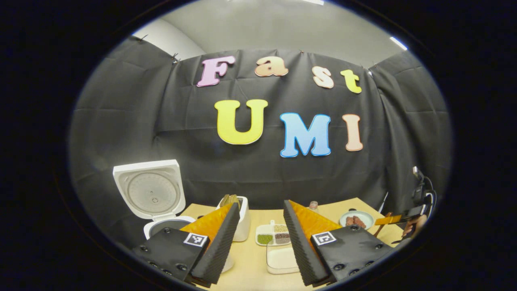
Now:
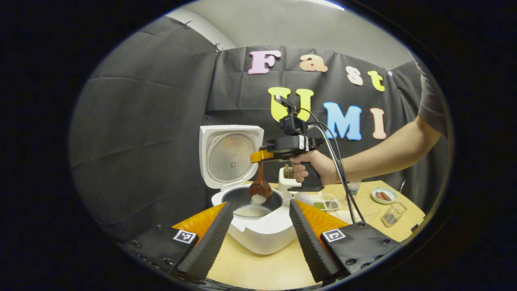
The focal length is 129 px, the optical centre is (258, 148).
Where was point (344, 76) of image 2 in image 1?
[309, 79]
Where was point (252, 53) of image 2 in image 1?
[204, 62]
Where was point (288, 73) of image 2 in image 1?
[240, 82]
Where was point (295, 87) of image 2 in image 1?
[246, 99]
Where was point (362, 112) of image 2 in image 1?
[331, 121]
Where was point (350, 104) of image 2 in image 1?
[316, 113]
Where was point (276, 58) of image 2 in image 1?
[229, 65]
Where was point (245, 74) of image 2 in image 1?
[194, 88]
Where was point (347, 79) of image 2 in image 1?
[313, 82]
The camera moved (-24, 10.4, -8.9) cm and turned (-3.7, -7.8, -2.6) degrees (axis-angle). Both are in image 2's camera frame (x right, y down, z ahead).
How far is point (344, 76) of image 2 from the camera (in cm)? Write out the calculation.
In image 1: (309, 79)
Lens distortion: too large to triangulate
Depth ≈ 76.4 cm
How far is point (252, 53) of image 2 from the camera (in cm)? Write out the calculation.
In image 1: (204, 62)
Lens distortion: too large to triangulate
Depth ≈ 86.6 cm
